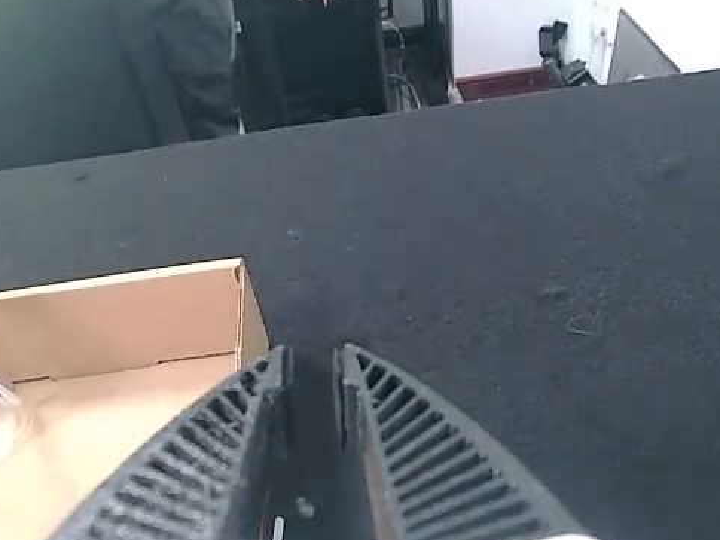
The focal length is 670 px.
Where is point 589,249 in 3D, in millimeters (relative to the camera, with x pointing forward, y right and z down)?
(303, 103, -9)

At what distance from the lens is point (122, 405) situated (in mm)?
281

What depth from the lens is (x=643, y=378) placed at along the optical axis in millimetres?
254

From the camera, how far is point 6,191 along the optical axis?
400 millimetres

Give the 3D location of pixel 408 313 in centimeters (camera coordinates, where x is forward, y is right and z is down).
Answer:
(29.2, 2.1, 1.9)

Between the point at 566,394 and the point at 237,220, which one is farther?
the point at 237,220

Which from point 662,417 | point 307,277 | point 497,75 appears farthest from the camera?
point 497,75

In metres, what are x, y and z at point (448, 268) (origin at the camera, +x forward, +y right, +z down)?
(0.307, 0.040, -0.001)

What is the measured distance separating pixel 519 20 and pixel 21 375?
4.751 feet

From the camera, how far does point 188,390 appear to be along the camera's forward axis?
0.920 ft

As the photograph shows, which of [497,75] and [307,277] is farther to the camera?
[497,75]

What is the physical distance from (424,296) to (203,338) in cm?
9.7

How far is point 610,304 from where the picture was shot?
0.280m

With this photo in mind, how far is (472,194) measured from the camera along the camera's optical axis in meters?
0.340

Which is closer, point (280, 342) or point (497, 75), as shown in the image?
point (280, 342)

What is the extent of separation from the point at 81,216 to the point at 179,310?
139 mm

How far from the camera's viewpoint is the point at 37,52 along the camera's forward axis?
62.8 centimetres

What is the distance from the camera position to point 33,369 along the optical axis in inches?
11.45

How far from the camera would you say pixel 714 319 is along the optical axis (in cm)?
26.8

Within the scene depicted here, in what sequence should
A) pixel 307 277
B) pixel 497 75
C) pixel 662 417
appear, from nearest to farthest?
1. pixel 662 417
2. pixel 307 277
3. pixel 497 75

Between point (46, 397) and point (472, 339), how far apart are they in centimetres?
18.2

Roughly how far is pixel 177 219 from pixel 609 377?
0.228m

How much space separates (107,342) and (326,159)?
159mm
